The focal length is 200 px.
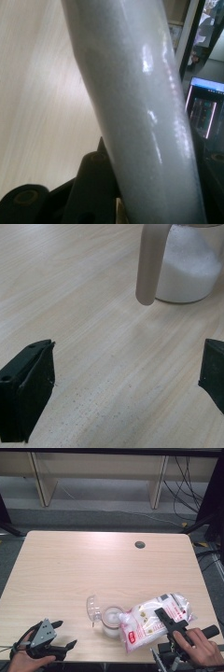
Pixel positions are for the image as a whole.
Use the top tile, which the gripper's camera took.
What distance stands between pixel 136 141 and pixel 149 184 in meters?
0.014

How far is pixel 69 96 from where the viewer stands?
1.152 feet

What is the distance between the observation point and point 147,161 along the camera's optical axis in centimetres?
6.1

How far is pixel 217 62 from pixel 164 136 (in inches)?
155.24

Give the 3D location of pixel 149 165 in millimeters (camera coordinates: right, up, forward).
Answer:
(12, -16, 61)

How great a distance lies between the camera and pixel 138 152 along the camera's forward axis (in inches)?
2.40

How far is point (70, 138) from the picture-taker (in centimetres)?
39.7

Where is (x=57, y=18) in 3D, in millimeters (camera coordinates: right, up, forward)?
(-71, 123, 271)

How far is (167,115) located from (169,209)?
1.15 inches

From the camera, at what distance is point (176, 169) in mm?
61

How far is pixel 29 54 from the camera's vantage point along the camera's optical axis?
24.3 centimetres

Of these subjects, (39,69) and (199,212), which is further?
(39,69)

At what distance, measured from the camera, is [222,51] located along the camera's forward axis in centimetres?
341.5

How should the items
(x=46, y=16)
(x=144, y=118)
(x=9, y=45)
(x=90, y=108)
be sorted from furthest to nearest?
(x=90, y=108) > (x=46, y=16) > (x=9, y=45) > (x=144, y=118)

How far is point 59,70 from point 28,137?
0.343 ft

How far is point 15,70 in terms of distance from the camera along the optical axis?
23.1 cm

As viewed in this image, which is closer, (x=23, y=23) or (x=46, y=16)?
(x=23, y=23)
